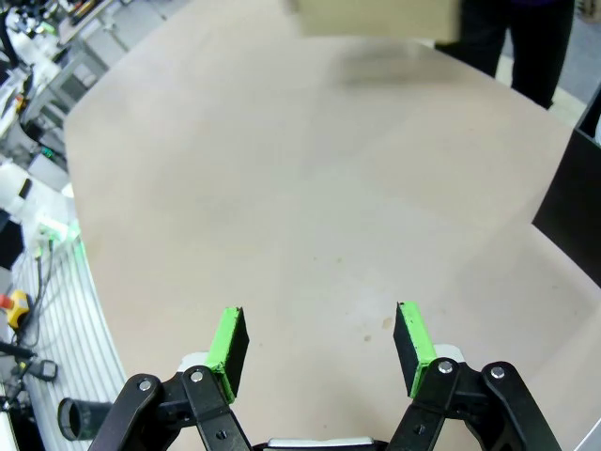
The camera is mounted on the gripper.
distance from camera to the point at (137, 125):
0.59 metres
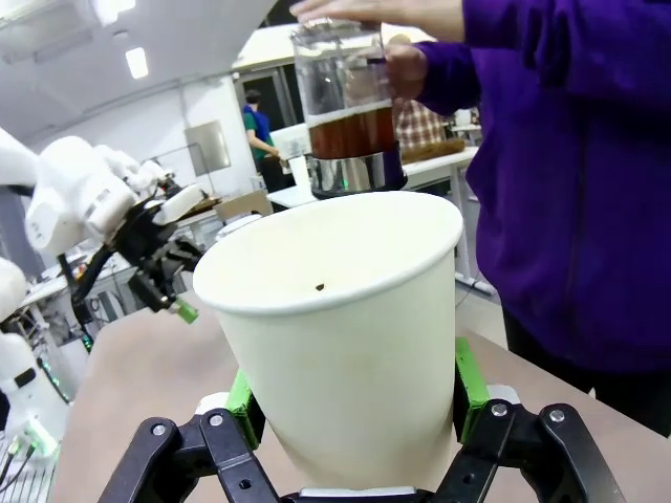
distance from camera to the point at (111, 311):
2.05 metres
